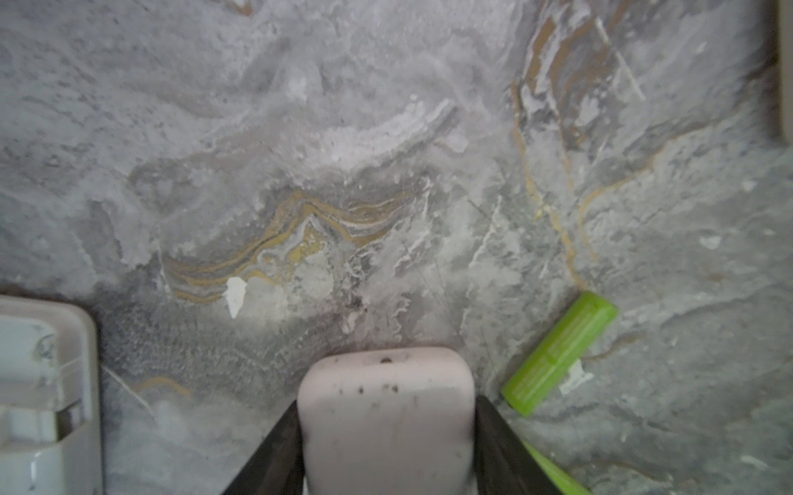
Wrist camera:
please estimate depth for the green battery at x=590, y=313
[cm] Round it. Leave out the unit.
9
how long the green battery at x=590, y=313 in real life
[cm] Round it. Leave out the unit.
4
